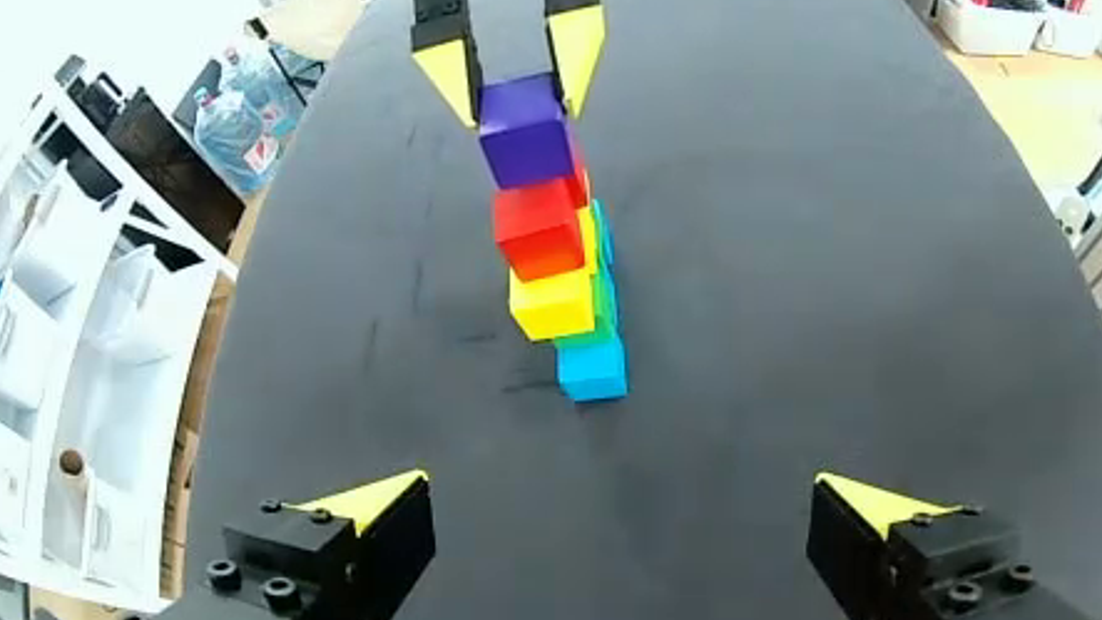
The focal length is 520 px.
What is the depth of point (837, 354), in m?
0.272
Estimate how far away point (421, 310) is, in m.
0.338
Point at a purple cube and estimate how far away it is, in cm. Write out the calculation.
Pixel: (526, 140)
Endpoints: (480, 142), (565, 121)
Apparent size = sqrt((565 - 480)**2 + (142 - 121)**2) = 88 px
Real size ~ 3.1 cm
Depth = focal length * real size / apparent size = 520 * 3.1 / 88 = 18.3 cm
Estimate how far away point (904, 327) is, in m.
0.271
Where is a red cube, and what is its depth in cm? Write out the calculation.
Pixel: (536, 235)
Endpoints: (495, 239), (577, 221)
Apparent size = sqrt((577 - 495)**2 + (239 - 221)**2) = 84 px
Real size ~ 3.3 cm
Depth = focal length * real size / apparent size = 520 * 3.3 / 84 = 20.4 cm
